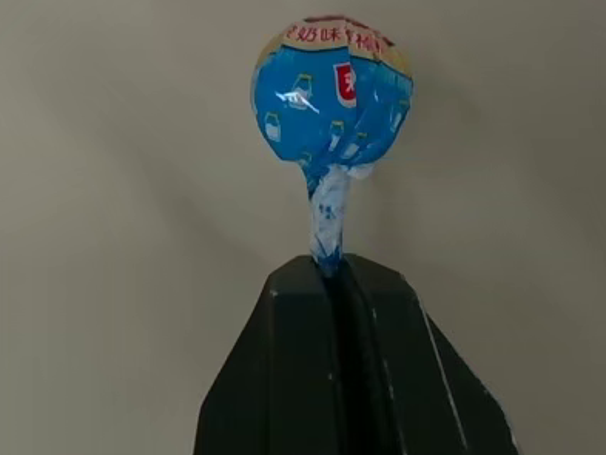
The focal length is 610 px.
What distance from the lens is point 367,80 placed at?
0.090 m

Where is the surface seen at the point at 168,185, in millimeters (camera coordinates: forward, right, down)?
(118, -26, -8)

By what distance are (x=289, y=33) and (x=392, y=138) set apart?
0.075ft

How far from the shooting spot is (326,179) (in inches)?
3.67

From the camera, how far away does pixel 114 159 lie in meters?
0.118

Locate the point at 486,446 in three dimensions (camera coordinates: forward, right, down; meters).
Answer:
(0.061, 0.018, 0.022)

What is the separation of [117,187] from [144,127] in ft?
0.043

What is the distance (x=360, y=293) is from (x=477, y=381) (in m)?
0.018

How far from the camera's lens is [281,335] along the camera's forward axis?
68 millimetres

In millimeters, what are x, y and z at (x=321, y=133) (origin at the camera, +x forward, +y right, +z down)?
(91, 3, -14)

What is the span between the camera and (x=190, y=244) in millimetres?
116

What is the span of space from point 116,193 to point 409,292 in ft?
0.215

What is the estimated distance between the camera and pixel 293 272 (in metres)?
0.082

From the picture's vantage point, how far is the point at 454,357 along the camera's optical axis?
0.228ft

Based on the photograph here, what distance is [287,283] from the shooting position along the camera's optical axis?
0.253 ft

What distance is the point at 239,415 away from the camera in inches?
2.44
